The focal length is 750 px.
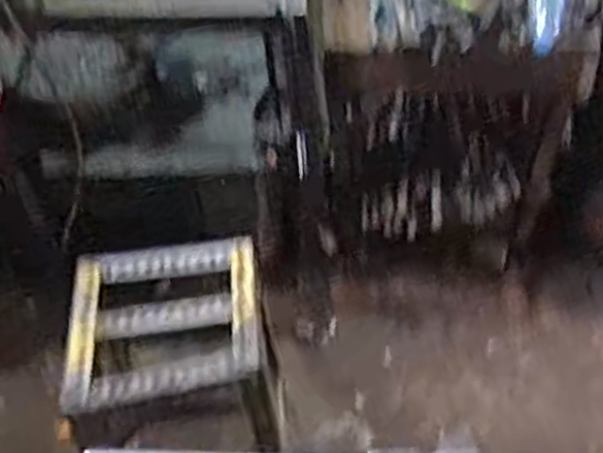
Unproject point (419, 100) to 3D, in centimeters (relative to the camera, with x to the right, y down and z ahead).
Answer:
(24.2, -25.4, 154.1)

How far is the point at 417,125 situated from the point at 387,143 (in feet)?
0.250

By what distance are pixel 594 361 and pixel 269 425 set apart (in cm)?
87.4

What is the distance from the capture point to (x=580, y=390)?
5.154 feet

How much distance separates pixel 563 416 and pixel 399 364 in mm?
383

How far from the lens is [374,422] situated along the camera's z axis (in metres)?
1.645

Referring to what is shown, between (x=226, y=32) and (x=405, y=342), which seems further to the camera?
(x=226, y=32)

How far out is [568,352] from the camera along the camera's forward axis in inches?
62.86

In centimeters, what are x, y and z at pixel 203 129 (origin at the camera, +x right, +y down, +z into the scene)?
(-20.4, -20.8, 175.3)

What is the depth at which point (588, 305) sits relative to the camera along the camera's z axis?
1.692 metres

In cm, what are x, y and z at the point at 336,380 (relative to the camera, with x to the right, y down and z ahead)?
(8.0, 34.4, 167.6)

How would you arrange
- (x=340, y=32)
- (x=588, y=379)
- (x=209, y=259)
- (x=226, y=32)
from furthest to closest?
(x=226, y=32), (x=588, y=379), (x=340, y=32), (x=209, y=259)

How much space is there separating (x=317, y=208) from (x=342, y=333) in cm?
28.1

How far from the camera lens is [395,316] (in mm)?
1665

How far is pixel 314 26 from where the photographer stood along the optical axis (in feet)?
4.932

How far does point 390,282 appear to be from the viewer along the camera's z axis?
1.658m

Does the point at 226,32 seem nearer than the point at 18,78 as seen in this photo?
No

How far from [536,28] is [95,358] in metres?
0.899

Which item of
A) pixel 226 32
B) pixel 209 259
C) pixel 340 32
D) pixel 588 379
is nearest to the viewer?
pixel 209 259

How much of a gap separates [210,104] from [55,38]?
0.322 metres

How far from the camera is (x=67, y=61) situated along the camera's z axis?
1659 mm

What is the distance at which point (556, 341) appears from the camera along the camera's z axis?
1612mm

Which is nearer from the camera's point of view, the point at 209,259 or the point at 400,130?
the point at 209,259
